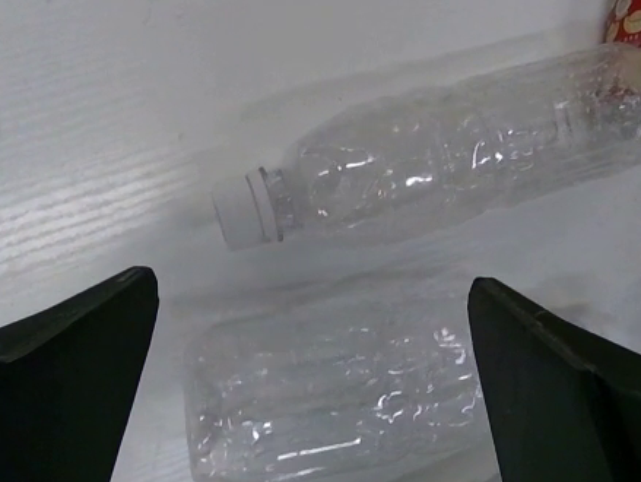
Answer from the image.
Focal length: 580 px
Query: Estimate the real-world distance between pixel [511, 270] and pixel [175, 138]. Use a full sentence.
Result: The segment joining pixel [511, 270] and pixel [175, 138] has a length of 185mm.
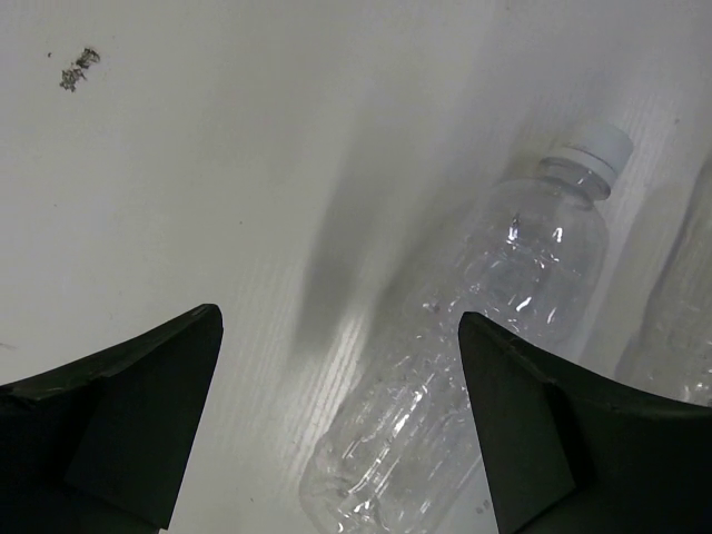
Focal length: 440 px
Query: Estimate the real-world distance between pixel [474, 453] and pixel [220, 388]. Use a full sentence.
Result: The segment joining pixel [474, 453] and pixel [220, 388] has a length of 141mm.
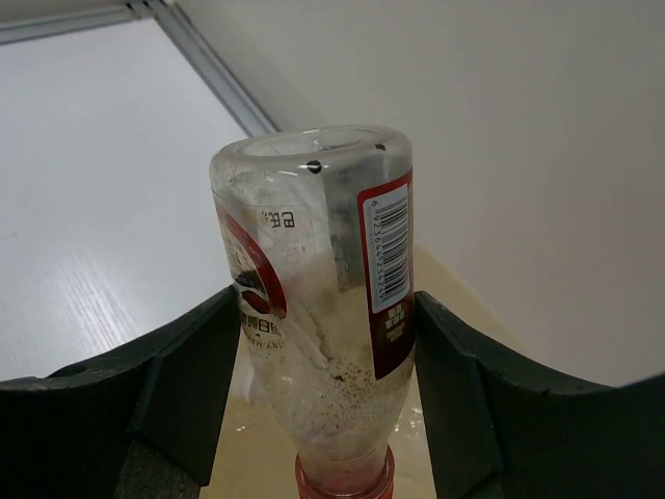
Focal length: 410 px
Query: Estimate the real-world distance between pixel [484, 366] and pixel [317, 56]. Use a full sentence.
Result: The segment joining pixel [484, 366] and pixel [317, 56] has a length of 494mm.
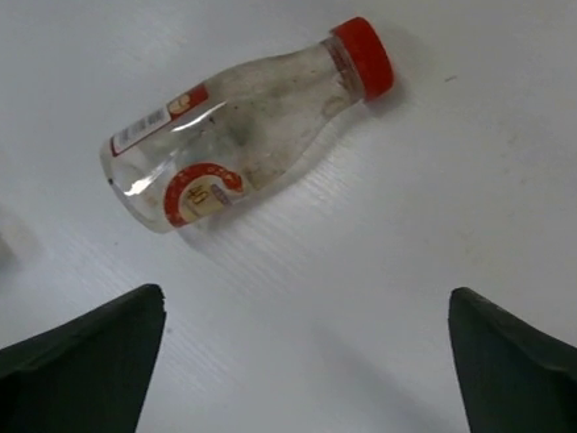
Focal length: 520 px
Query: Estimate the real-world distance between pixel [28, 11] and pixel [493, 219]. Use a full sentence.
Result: The segment joining pixel [28, 11] and pixel [493, 219] has a length of 306mm.
